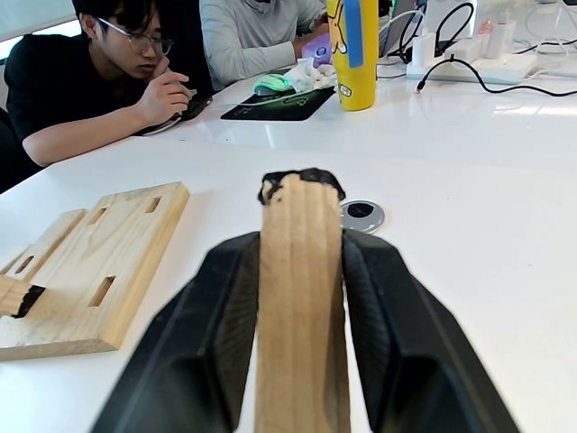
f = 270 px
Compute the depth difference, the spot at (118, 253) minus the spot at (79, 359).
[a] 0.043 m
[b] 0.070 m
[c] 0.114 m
[b] 0.070 m
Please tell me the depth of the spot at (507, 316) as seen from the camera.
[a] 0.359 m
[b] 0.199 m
[b] 0.199 m
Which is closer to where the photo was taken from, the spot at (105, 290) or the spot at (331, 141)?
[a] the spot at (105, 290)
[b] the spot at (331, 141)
[a] the spot at (105, 290)
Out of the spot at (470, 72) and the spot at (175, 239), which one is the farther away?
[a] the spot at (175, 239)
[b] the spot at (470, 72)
[b] the spot at (470, 72)
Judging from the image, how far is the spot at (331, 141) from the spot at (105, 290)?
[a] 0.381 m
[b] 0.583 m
[a] 0.381 m
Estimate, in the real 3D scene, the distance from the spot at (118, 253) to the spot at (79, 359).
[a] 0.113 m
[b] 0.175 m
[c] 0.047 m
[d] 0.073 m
[a] 0.113 m
